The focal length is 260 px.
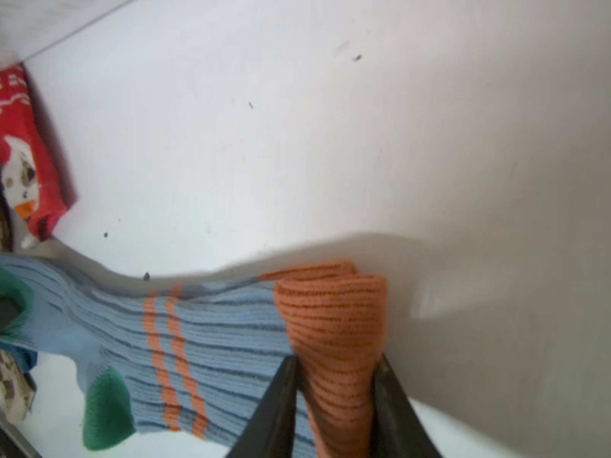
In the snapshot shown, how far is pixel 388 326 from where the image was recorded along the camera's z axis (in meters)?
0.091

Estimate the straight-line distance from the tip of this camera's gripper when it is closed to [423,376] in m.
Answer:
0.035

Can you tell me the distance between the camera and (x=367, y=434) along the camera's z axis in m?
0.077

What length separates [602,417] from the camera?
0.214ft

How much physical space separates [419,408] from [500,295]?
49mm

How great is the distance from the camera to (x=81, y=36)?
138 millimetres

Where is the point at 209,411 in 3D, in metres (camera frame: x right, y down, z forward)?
(-0.046, 0.083, 0.129)

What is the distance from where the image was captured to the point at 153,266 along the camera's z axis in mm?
145

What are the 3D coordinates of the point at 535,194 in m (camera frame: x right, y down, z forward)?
(0.062, -0.009, 0.064)

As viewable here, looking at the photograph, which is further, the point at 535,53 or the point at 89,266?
the point at 89,266

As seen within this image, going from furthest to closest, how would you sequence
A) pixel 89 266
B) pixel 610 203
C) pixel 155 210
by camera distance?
pixel 89 266 > pixel 155 210 > pixel 610 203

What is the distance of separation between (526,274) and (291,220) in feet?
0.250

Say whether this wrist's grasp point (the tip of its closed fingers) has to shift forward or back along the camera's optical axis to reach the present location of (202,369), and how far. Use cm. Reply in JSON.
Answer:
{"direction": "forward", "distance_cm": 3.0}

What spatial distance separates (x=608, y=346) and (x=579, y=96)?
6.1cm

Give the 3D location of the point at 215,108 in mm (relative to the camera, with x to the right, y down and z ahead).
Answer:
(-36, -46, 107)

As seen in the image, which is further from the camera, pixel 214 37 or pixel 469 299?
pixel 214 37

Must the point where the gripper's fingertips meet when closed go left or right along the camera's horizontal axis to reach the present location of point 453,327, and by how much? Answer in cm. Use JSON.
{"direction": "right", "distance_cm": 4.1}

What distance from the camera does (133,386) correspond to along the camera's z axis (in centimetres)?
15.5

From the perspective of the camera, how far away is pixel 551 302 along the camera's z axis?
67 mm

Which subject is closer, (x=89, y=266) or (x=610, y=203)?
(x=610, y=203)

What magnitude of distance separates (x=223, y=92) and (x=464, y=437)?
5.79 inches

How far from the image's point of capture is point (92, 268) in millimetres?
174

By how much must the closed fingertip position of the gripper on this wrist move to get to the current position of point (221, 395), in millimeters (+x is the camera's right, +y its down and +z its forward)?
(-46, 22, 28)

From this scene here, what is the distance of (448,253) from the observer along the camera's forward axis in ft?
0.254

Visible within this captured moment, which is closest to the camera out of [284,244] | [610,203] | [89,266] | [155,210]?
[610,203]

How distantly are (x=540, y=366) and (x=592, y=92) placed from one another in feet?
0.229
